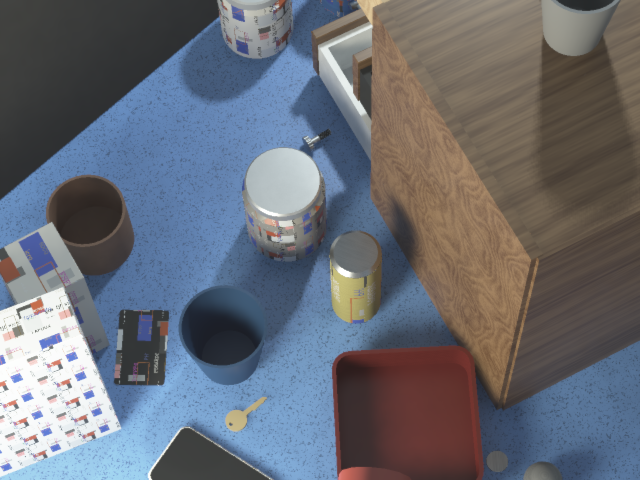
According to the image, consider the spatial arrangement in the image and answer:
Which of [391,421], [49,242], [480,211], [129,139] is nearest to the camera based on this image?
[480,211]

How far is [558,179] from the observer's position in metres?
1.443

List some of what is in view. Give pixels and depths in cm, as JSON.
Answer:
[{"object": "bolt", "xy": [315, 140], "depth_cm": 189.5}, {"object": "coin", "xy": [497, 461], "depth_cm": 174.8}]

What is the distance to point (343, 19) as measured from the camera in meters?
1.865

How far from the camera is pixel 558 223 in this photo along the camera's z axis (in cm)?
142.6

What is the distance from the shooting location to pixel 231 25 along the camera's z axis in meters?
1.900

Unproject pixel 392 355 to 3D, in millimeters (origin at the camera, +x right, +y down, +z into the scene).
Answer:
(76, 121, 1764)

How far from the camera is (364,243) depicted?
1.709 metres

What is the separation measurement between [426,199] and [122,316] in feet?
1.262

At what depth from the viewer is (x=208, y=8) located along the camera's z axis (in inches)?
92.10

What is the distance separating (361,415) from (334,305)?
12.2cm

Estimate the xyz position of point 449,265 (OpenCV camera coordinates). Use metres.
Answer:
(0.129, 0.025, 1.682)

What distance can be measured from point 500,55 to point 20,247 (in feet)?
1.684

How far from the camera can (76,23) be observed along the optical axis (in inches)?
82.86

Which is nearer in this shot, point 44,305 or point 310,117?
point 44,305

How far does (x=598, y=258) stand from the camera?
1487 millimetres

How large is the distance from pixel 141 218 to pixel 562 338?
50.6 cm

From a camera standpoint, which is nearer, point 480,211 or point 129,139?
point 480,211
